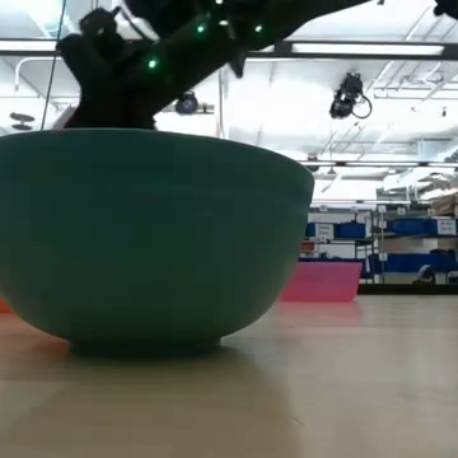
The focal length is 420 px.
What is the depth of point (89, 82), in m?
0.343
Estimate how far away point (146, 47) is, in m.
0.414
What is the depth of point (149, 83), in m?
0.411
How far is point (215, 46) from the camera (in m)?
0.412
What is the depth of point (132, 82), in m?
0.409
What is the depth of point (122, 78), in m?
0.410
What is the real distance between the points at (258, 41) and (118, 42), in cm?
14.5
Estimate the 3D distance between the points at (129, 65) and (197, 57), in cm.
6.9
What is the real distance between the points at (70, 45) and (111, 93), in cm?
5.0
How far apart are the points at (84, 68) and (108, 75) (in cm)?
2.0
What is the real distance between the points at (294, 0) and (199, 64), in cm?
10.9
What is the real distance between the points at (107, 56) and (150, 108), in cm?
6.6
